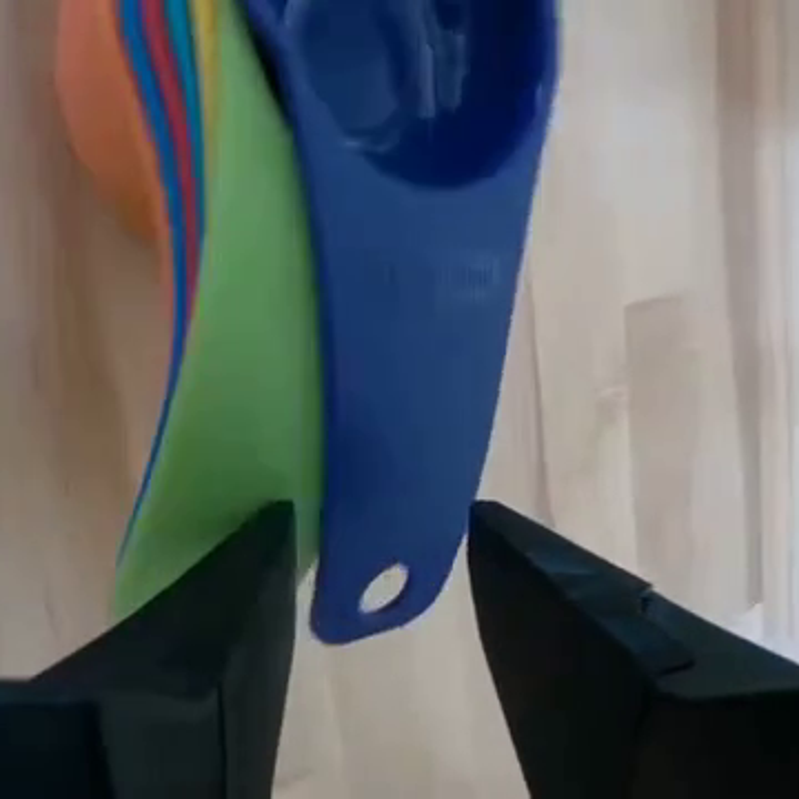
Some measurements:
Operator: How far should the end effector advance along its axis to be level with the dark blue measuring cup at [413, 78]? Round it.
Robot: About 1 cm
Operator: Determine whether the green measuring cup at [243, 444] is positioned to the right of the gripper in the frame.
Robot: No
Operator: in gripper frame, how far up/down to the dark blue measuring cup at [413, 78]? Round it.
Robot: Up 6 cm
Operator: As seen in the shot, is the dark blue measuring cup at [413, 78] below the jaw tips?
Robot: No
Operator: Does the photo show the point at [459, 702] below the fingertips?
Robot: Yes
